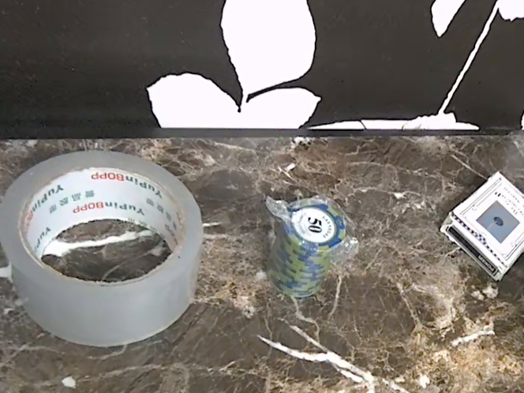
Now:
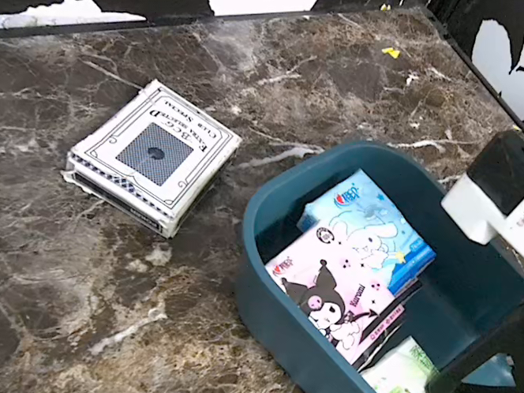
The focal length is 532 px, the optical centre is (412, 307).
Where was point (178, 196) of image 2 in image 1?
[511, 252]
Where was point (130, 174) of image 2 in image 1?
[484, 232]
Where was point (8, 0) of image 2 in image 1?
[408, 111]
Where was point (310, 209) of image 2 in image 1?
out of view
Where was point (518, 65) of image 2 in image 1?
out of view
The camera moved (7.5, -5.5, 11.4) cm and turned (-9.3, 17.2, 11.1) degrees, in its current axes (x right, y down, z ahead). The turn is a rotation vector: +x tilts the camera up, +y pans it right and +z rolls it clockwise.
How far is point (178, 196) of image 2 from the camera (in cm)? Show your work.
Same point in image 1: (511, 252)
Lens distortion: small, but non-square pixels can throw off triangulation
Depth by eye ≈ 32.2 cm
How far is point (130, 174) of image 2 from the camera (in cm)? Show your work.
Same point in image 1: (484, 232)
Lens distortion: small, but non-square pixels can throw off triangulation
Depth by eye ≈ 31.1 cm
